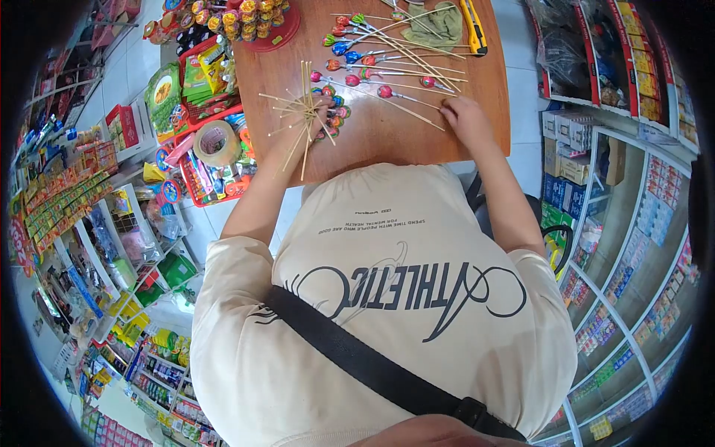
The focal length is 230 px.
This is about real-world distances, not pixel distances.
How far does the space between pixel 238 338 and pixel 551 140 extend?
1.710 m

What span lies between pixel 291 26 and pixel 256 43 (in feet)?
0.270

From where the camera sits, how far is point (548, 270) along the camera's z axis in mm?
218

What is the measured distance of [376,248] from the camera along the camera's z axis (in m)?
0.192

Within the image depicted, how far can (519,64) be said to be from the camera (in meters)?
0.927

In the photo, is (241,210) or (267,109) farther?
(267,109)

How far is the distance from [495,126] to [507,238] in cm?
27.4

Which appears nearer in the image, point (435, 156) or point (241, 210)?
point (241, 210)

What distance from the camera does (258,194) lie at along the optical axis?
1.133 ft

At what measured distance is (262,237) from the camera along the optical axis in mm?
349

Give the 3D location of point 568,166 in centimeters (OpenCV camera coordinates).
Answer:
(135.3, -30.0, 98.2)

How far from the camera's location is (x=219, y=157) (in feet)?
1.617

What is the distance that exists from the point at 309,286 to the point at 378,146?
0.355 metres

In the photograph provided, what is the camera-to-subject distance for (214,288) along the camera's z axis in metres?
0.206

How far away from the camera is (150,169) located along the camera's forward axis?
0.945 m

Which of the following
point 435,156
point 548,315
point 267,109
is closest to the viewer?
point 548,315

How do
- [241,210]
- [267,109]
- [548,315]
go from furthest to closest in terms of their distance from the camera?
[267,109], [241,210], [548,315]

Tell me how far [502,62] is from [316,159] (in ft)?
1.605

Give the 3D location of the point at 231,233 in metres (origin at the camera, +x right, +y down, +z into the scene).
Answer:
(-0.211, 0.035, 0.337)

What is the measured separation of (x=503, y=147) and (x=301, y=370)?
22.33 inches

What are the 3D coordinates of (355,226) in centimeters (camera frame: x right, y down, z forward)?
(-0.3, 1.4, 22.8)

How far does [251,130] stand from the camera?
17.01 inches
